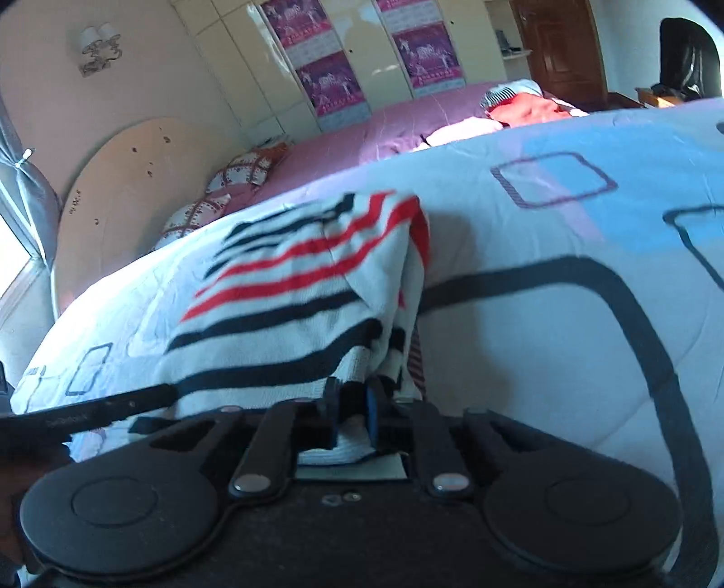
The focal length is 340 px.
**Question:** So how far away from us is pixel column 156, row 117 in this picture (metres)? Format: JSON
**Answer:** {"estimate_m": 1.487}

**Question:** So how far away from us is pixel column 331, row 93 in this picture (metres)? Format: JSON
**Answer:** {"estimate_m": 2.139}

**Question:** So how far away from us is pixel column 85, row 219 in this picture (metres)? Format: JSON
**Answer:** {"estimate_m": 1.033}

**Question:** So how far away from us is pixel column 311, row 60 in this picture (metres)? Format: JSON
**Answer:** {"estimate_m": 1.948}

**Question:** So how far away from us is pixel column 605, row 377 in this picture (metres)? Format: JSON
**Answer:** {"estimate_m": 0.148}

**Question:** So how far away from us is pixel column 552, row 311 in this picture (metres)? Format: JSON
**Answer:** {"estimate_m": 0.190}

